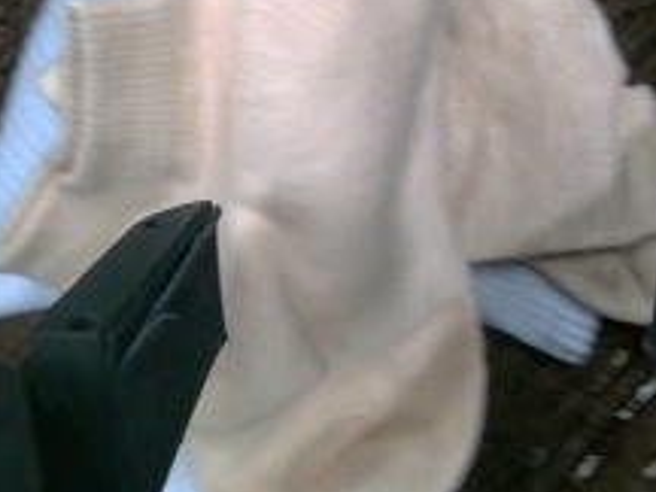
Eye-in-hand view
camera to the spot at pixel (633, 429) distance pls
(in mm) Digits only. 172
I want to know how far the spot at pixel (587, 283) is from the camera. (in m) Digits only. 0.173
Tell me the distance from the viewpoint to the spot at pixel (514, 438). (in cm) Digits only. 18.5
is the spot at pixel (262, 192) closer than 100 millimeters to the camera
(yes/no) No
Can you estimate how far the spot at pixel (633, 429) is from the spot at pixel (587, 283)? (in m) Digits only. 0.040
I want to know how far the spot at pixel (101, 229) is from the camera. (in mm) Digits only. 128
